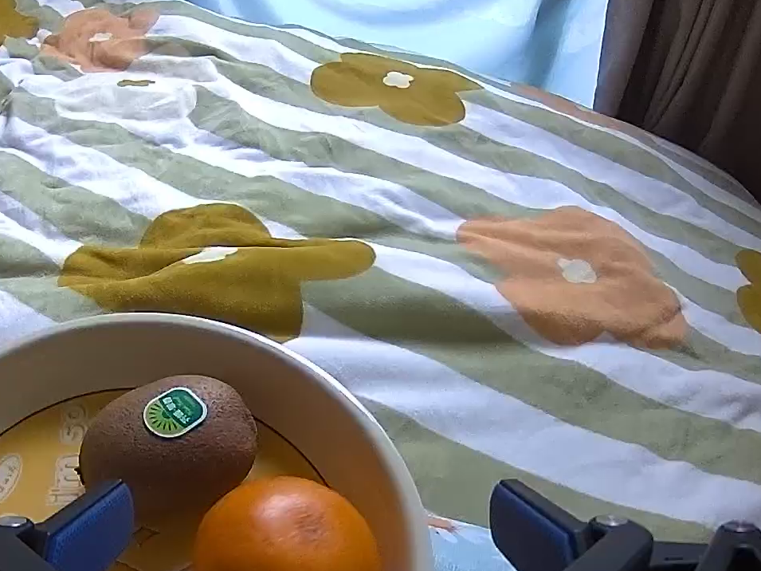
As for the flowered duvet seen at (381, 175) and the brown kiwi, the farther away is the flowered duvet.
In camera coordinates, the orange has a depth of 6in.
From the viewpoint of this photo, the cream bowl is 8in away.
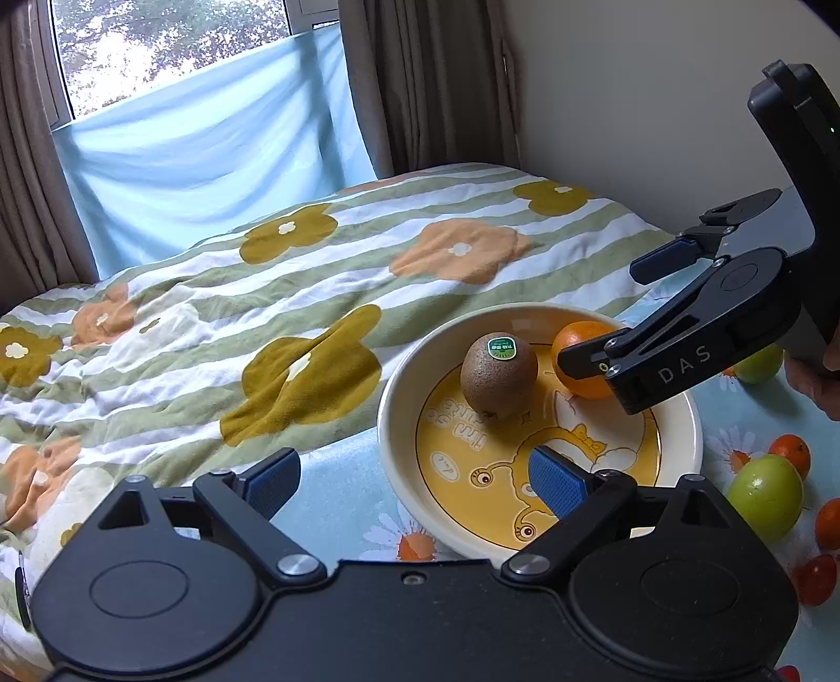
In camera coordinates, the daisy tablecloth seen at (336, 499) has a depth of 9in.
From the viewpoint of this photo, the brown kiwi is 9in away.
